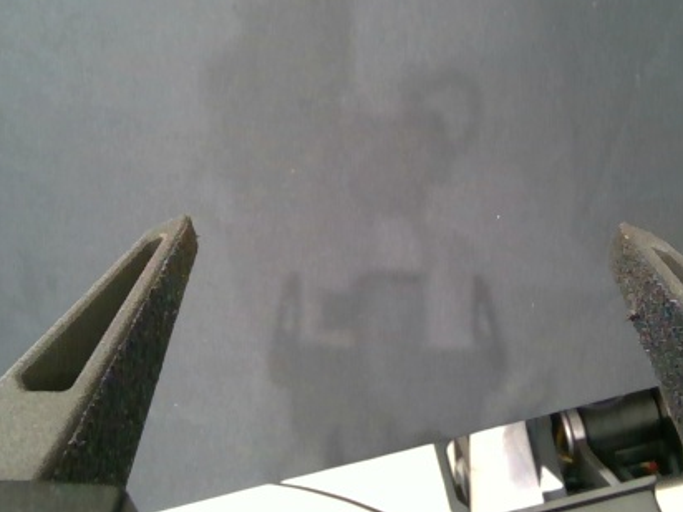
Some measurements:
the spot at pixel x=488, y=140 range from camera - 30.8 centimeters.
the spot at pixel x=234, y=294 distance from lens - 31.5 centimeters.
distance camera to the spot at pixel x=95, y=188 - 31.8 centimeters.
